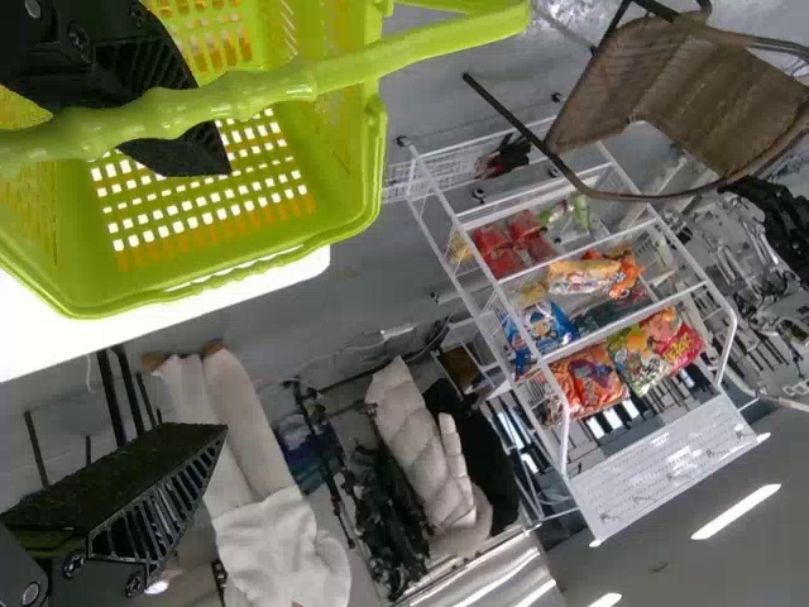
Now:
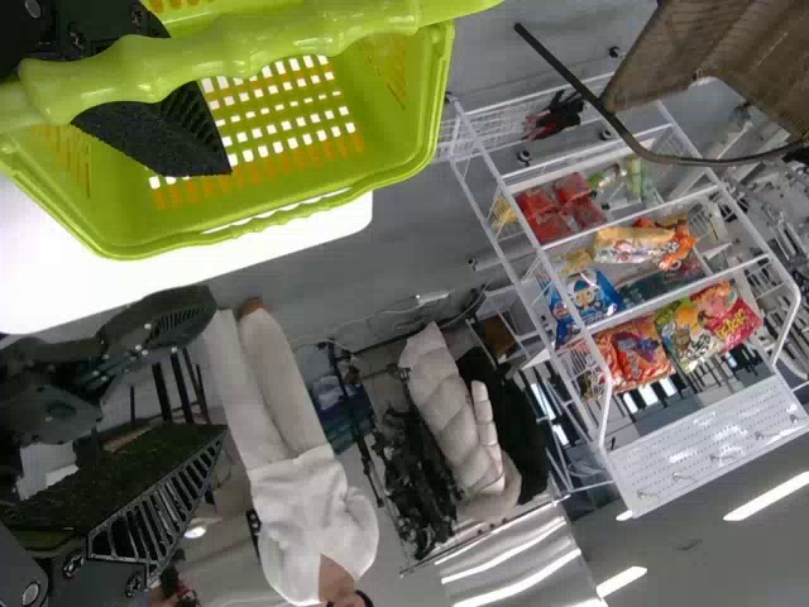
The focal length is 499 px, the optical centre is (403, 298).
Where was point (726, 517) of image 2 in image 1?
[693, 537]
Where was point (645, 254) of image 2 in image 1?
[595, 284]
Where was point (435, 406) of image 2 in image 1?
[403, 441]
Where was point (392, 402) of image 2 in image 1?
[360, 439]
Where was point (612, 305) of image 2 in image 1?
[567, 334]
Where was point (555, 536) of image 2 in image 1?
[530, 568]
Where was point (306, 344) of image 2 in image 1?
[271, 384]
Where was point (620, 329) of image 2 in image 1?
[575, 357]
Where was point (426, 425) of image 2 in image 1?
[395, 461]
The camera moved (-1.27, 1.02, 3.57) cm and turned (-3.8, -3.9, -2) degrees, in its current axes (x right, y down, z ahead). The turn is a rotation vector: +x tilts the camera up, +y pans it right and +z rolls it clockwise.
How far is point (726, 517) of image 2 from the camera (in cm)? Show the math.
In image 1: (693, 537)
Lens distortion: small
Corrected for the turn = (693, 537) rotated by (3.8, 3.9, 2) degrees = (722, 517)
Disparity in x = 722 - 726 = -4 px, too small to triangulate
Depth by eye: about 525.0 cm
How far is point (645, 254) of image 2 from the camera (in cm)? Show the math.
In image 1: (595, 284)
Lens distortion: small
Corrected for the turn = (595, 284) rotated by (3.8, 3.9, 2) degrees = (637, 257)
Disparity in x = 637 - 645 = -8 px, too small to triangulate
Depth by eye: about 163.1 cm
